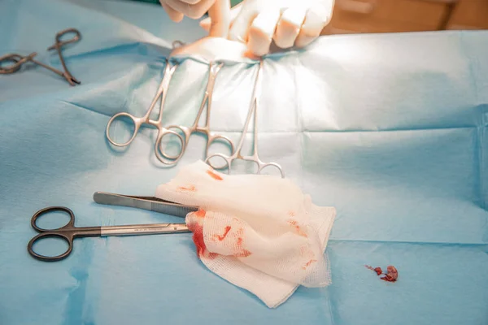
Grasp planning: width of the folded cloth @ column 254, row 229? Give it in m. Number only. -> 0.083
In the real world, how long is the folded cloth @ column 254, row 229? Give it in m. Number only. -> 0.130
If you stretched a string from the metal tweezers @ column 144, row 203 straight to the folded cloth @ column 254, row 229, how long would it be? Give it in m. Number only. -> 0.085
